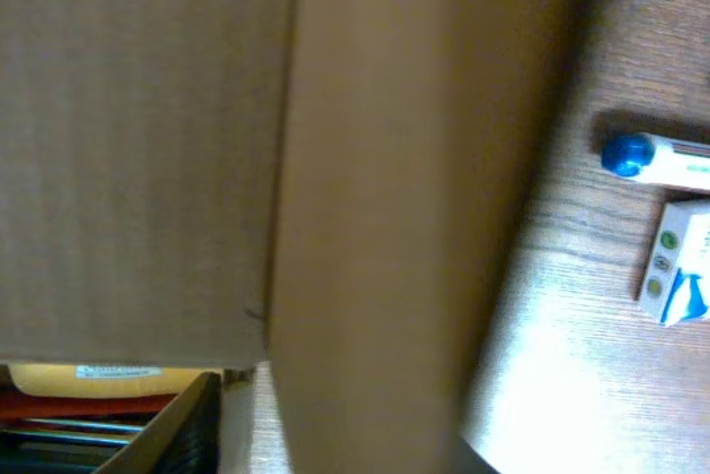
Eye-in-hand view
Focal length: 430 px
Are my fingertips within 36 cm of the box at pixel [683, 282]? Write 1 for yes and 0 for no. 1
Are my fingertips within 30 cm of the marker? Write 1 for yes and 0 for no. 1
